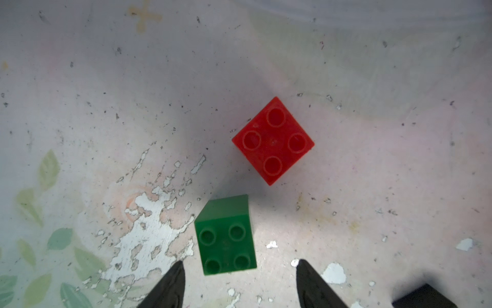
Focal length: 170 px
The red square is at a depth of 4 in.
Looking through the camera, the green brick is about 4 in away.
